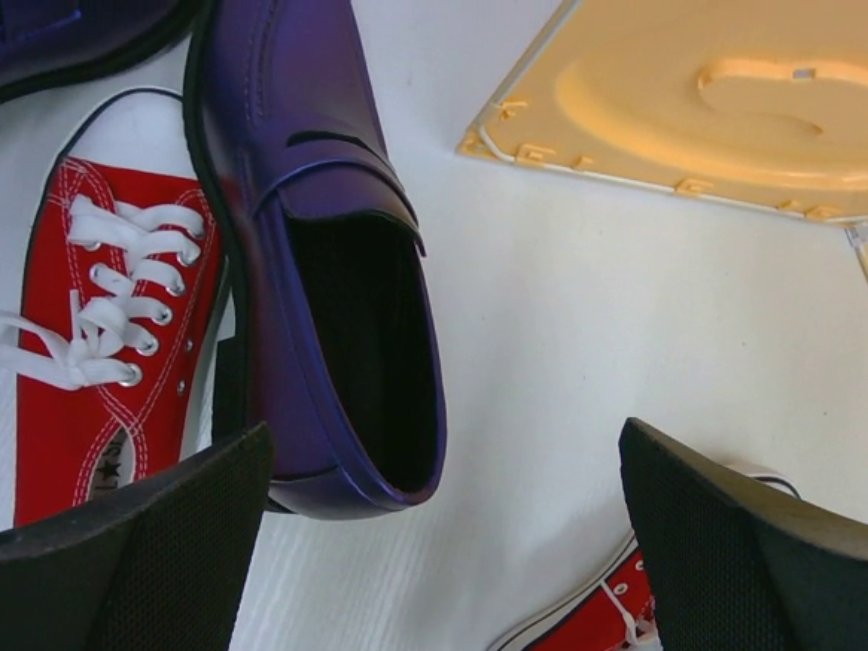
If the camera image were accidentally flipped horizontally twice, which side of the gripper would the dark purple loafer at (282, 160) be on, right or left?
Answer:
left
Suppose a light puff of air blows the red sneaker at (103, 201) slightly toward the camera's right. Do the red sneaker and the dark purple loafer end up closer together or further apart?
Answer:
closer together
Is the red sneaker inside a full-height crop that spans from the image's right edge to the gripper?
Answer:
no
